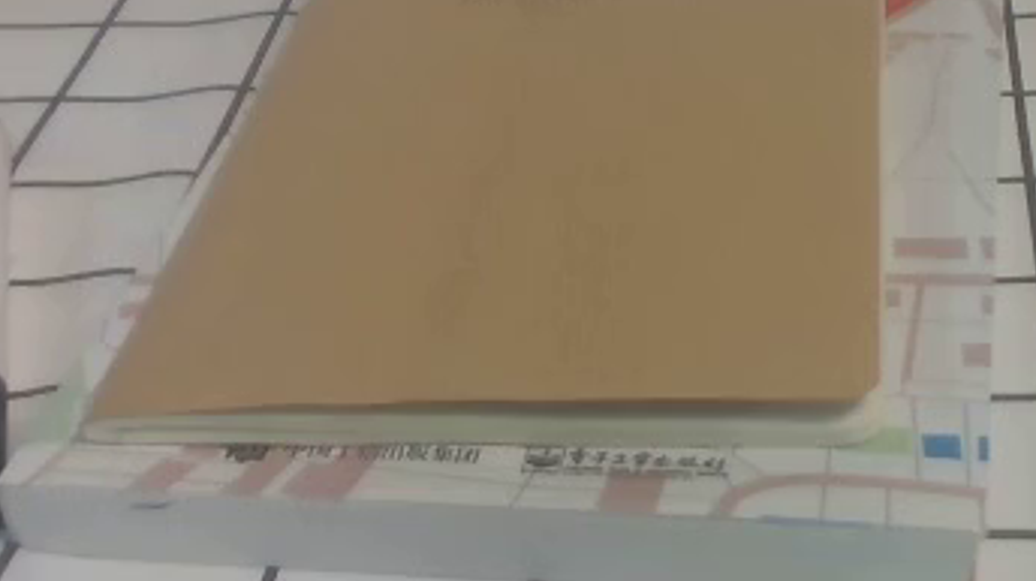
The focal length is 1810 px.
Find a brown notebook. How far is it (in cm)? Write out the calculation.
Location: (549, 167)
Endpoints: (224, 161), (877, 161)
Apparent size = 877 − 224 = 653 px
Actual size ≈ 14.0 cm
Distance from the camera = focal length × actual size / apparent size = 1810 × 14.0 / 653 = 38.8 cm
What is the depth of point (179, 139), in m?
0.442
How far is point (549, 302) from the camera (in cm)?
34.1
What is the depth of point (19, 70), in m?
0.473
